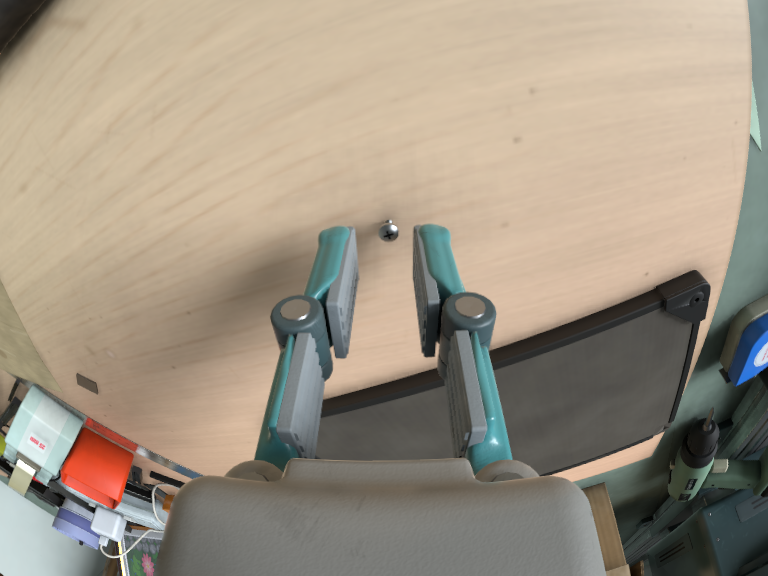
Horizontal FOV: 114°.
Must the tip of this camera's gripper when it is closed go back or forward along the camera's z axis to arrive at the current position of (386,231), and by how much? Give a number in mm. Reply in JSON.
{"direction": "forward", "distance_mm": 18}

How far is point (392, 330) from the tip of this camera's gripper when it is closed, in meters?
0.076

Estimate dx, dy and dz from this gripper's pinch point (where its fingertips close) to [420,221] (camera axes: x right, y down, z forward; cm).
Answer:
(1.6, -2.4, 2.9)

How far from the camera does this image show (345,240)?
0.132m

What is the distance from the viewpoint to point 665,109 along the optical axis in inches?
4.91

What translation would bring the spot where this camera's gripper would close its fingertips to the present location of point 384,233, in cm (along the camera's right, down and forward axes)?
(0.0, -1.8, 1.9)

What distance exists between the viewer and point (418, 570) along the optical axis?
0.137 ft

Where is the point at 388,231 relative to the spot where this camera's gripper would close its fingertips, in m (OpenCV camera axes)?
(0.002, -0.018, 0.018)

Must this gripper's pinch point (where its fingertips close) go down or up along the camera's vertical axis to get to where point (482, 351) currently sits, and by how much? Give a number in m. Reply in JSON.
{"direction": "down", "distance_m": 0.021}

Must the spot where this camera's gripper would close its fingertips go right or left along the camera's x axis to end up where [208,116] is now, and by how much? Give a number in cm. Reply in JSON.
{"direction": "left", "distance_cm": 7.1}

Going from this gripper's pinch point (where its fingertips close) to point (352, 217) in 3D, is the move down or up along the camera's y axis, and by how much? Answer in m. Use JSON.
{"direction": "up", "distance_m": 0.026}

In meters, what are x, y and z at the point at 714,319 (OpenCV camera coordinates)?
(0.252, 0.024, 0.217)

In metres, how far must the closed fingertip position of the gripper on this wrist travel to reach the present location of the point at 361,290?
0.055

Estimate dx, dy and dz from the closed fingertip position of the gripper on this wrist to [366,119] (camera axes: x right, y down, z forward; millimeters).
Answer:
(-7, -60, 1)

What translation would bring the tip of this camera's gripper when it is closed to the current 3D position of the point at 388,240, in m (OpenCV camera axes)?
(0.002, -0.015, 0.021)

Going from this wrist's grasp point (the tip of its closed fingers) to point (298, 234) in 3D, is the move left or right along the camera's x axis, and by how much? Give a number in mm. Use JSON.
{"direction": "left", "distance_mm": 39}

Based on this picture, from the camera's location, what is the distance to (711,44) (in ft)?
0.331
